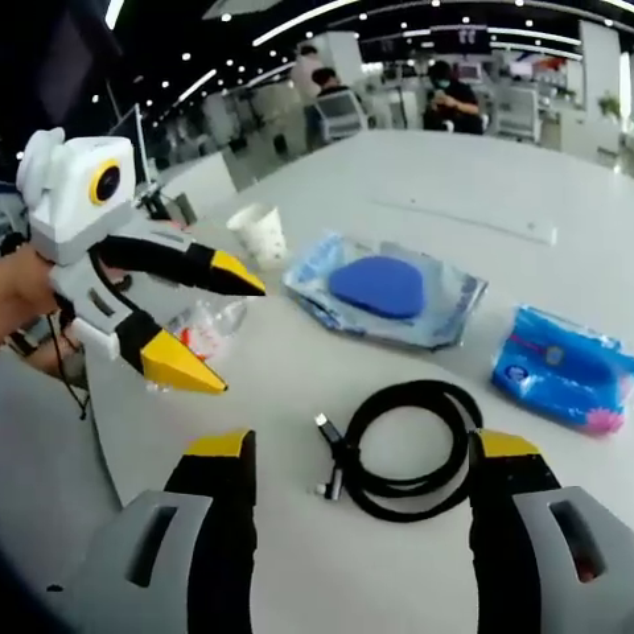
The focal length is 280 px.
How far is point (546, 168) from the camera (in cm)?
50.4
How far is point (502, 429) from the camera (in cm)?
17.7
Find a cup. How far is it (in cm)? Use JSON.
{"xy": [260, 235], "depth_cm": 32.5}
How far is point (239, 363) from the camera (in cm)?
26.8
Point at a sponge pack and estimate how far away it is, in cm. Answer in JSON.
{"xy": [385, 291], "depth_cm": 28.3}
